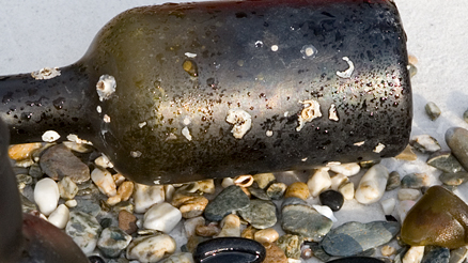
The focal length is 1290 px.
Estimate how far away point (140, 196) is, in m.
0.633
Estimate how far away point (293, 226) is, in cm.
61.9
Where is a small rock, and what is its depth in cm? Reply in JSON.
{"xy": [358, 237], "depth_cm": 61.7}
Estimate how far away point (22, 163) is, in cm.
65.2
